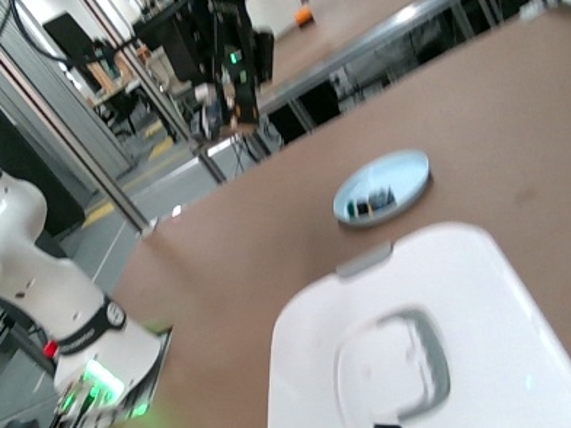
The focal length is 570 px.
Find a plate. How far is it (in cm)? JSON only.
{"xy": [389, 184], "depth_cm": 99.5}
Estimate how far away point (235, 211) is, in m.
1.359
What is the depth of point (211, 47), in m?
0.542
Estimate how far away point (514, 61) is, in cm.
111.5
